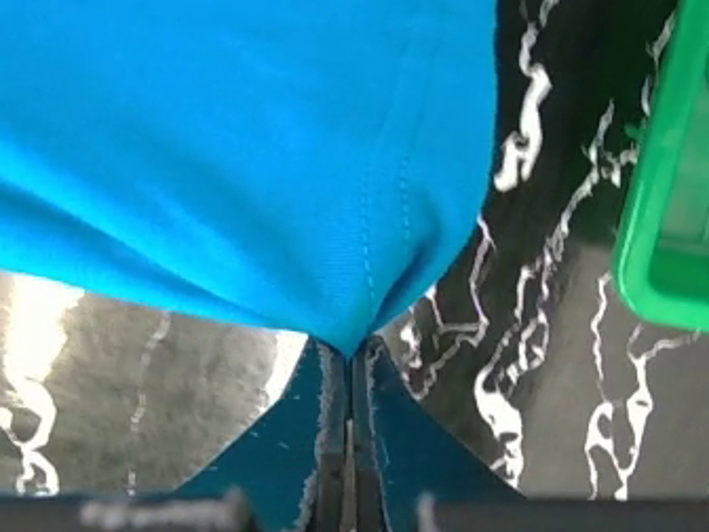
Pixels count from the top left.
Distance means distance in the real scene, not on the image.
What's the spatial distance between the spot at 608,330 and the spot at 638,15?
0.135 metres.
Say whether the spot at 638,15 is located less than 0.13 metres from the camera that shot this.
No.
Is the spot at 503,366 less than 0.6 metres from the camera?
Yes.
camera to the spot at 146,326 distance pls
0.387 metres.
How far is the spot at 98,381 from me, looking through this camera?
0.396 metres.
Find the distance between the spot at 537,262 and the camera.
0.362 metres.
How far into the scene is the spot at 608,330, counting from the camera?
0.367 metres.
How far does the spot at 657,359 lie from the point of view of this shot?
0.369 metres.
